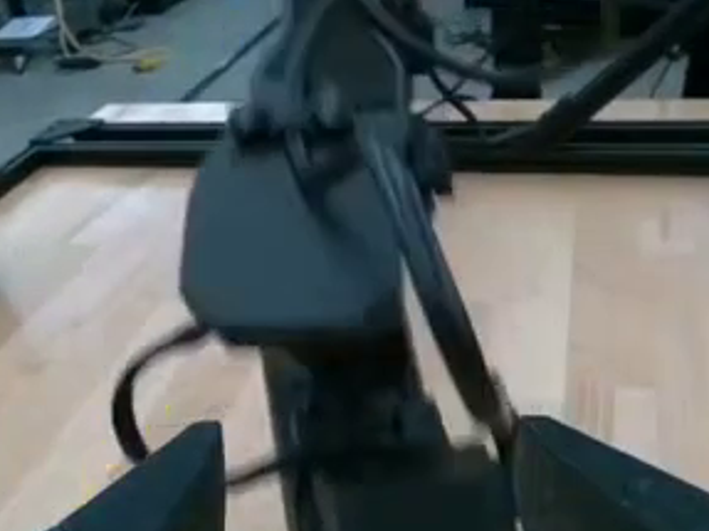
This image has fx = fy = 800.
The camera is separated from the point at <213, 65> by 398 centimetres.
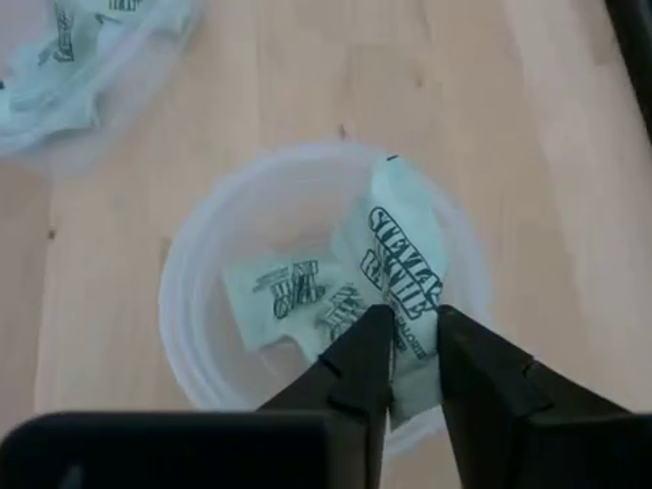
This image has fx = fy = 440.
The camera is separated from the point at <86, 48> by 21 centimetres.
